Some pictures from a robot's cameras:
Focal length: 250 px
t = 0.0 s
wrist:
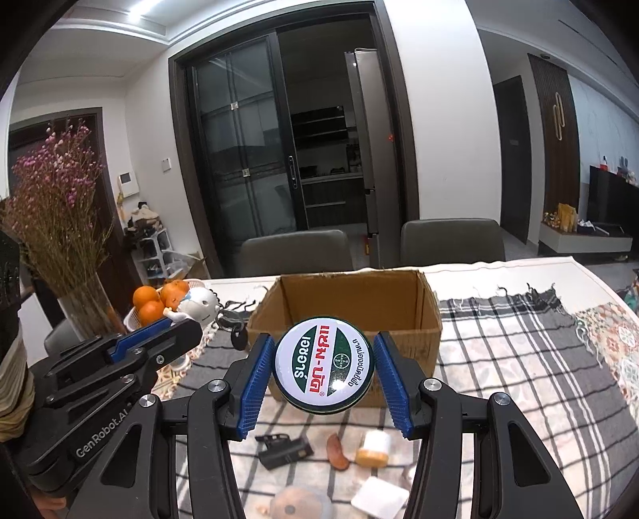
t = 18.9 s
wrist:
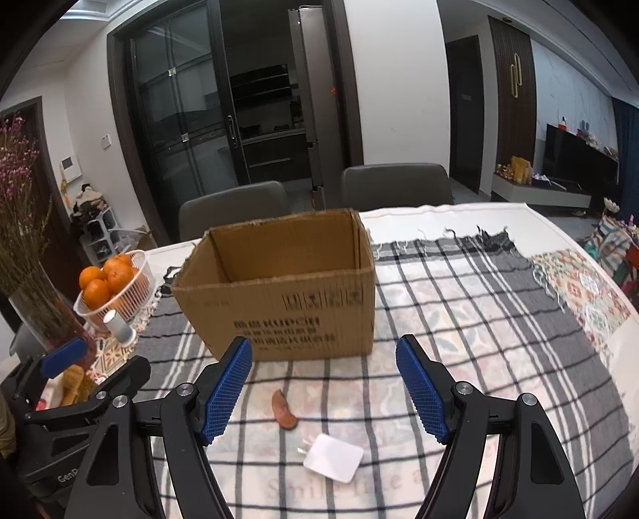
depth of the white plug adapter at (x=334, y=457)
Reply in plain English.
Maybe 0.202 m.
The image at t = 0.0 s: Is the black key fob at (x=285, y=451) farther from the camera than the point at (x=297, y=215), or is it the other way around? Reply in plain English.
Probably the point at (x=297, y=215).
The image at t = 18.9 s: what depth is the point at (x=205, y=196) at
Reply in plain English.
Somewhere near 0.681 m.
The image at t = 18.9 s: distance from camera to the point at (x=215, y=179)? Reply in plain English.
Roughly 1.449 m.
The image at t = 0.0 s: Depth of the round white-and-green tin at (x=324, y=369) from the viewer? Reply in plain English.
Maybe 0.103 m.
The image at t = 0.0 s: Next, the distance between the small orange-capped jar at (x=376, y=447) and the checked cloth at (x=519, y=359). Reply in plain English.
The distance is about 0.305 m.
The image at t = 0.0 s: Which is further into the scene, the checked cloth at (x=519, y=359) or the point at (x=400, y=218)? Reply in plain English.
That's the point at (x=400, y=218).
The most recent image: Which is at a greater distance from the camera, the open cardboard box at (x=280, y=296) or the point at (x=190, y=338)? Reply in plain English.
That's the point at (x=190, y=338).
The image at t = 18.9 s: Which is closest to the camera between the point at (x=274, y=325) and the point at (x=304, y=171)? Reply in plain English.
The point at (x=274, y=325) is in front.
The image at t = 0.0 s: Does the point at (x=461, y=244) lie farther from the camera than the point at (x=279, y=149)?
No.
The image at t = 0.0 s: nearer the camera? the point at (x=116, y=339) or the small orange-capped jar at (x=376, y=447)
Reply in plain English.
The point at (x=116, y=339) is nearer.
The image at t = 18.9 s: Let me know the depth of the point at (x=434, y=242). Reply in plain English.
Estimated at 0.519 m.
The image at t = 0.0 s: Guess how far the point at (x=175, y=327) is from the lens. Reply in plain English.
The camera is 0.124 m from the point at (x=175, y=327).
